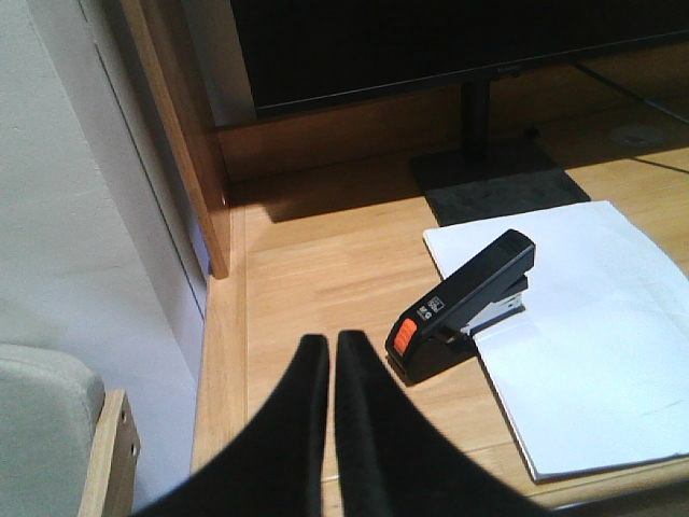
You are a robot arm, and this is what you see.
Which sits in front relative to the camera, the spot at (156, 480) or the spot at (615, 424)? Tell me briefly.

The spot at (615, 424).

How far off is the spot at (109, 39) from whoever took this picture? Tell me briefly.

It's 57.3 cm away.

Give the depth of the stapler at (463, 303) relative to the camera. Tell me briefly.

Its depth is about 43.0 cm.

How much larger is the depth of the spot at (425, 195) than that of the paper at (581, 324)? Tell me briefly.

By about 20.3 cm.

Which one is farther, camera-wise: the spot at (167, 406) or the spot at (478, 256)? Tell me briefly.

It would be the spot at (167, 406).

